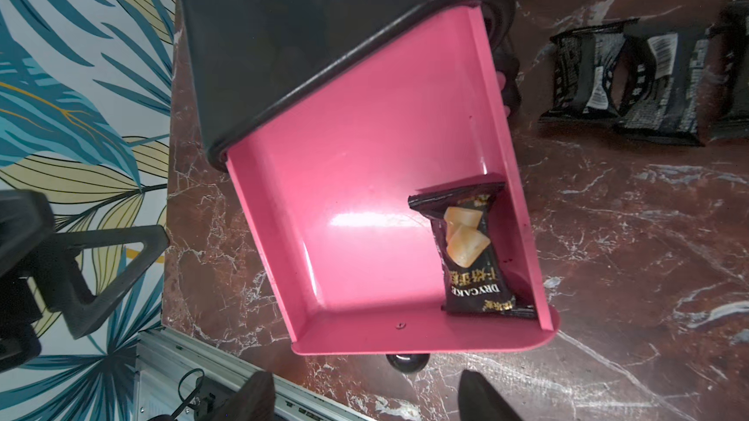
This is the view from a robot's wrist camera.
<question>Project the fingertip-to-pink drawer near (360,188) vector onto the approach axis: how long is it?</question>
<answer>12.7 centimetres</answer>
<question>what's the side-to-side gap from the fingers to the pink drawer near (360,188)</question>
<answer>0.4 centimetres to the left</answer>
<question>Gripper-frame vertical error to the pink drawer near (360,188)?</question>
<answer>1.5 centimetres up</answer>
